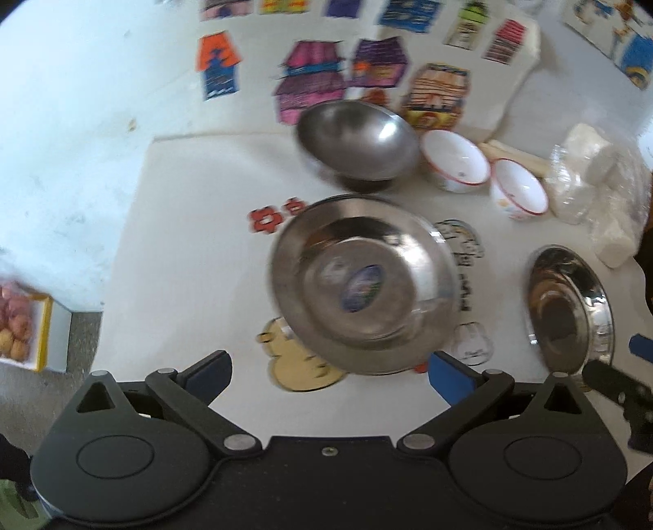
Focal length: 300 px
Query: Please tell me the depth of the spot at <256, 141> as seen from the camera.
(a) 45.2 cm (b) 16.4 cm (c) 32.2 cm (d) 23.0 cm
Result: c
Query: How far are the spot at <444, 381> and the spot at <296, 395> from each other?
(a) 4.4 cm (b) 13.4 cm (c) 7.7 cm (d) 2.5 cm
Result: b
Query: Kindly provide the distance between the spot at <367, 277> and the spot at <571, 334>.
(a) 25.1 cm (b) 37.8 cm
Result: a
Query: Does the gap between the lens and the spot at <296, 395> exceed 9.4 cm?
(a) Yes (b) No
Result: a
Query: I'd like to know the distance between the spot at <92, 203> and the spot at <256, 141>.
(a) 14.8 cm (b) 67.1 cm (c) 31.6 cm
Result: c
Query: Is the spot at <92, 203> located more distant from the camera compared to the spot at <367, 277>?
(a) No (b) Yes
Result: b
